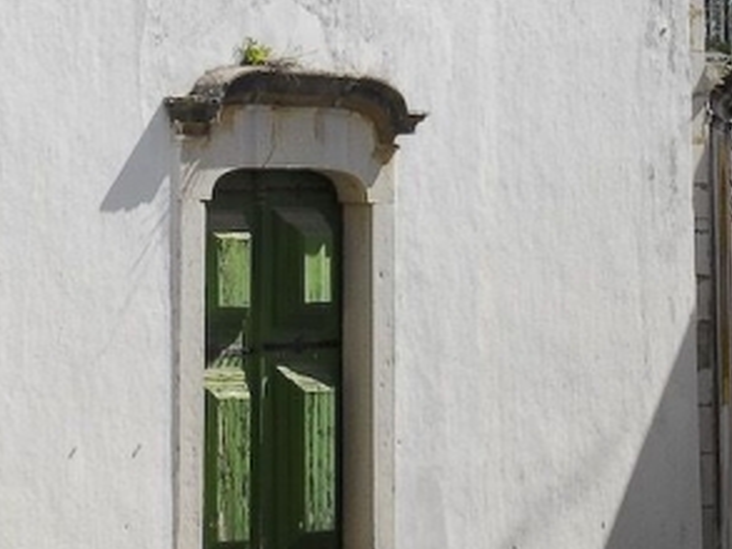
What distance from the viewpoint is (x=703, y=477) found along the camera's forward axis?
47.2 feet

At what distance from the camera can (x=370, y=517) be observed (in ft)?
40.7

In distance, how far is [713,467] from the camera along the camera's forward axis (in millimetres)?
14629

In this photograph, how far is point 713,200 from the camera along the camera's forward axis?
48.6 ft

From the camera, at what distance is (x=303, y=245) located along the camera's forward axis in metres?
12.3

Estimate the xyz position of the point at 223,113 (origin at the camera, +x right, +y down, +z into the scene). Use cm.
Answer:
(-57, -64, 1170)

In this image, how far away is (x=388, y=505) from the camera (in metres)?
12.5

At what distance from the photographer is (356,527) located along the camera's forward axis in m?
12.5

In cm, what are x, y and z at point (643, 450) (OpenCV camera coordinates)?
(129, 82, 1395)

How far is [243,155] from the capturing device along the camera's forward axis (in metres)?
11.8

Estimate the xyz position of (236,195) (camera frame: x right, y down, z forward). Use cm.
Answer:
(-53, -32, 1202)

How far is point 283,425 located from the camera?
12.2m
